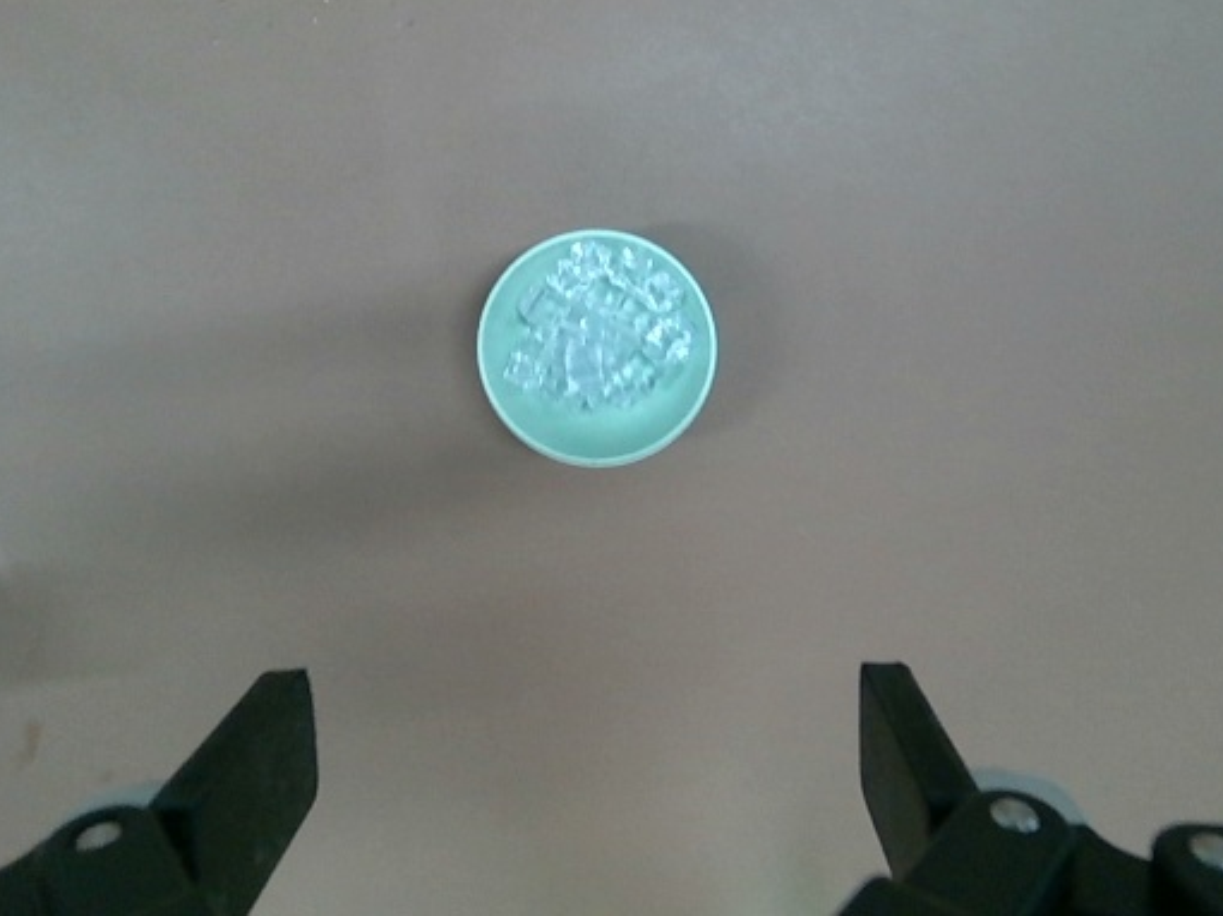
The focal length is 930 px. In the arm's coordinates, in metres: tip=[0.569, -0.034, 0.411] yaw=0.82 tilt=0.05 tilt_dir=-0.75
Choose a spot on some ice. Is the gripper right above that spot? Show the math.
Ice: at (591, 327)
Where the gripper would land: (622, 338)
Gap right in the picture ≈ -0.018 m
Gap up in the picture ≈ 0.008 m
Picture right, in the arm's axes = (cos(yaw), sin(yaw)) = (cos(0.82), sin(0.82)) = (0.682, 0.731)
Picture up, in the arm's axes = (-sin(yaw), cos(yaw)) = (-0.731, 0.682)
Move = gap right * picture right + gap up * picture up = -0.018 * (0.682, 0.731) + 0.008 * (-0.731, 0.682) = (-0.018, -0.008) m
New position = tip + move = (0.569, -0.034) + (-0.018, -0.008) = (0.551, -0.042) m
Length of the move = sqrt((-0.018)^2 + (-0.008)^2) = 0.01970 m
Lined up (within 0.02 m)? 0.01970 < 0.02, so yes
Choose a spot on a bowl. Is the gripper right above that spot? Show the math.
Bowl: at (598, 447)
Where the gripper would land: (622, 338)
Gap right in the picture ≈ -0.015 m
Gap up in the picture ≈ -0.060 m
Picture right, in the arm's axes = (cos(yaw), sin(yaw)) = (cos(0.82), sin(0.82)) = (0.682, 0.731)
Picture up, in the arm's axes = (-sin(yaw), cos(yaw)) = (-0.731, 0.682)
Move = gap right * picture right + gap up * picture up = -0.015 * (0.682, 0.731) + (-0.060) * (-0.731, 0.682) = (0.034, -0.052) m
New position = tip + move = (0.569, -0.034) + (0.034, -0.052) = (0.603, -0.086) m
Length of the move = sqrt(0.034^2 + (-0.052)^2) = 0.062 m
Lined up (within 0.02 m)? 0.062 >= 0.02, so no
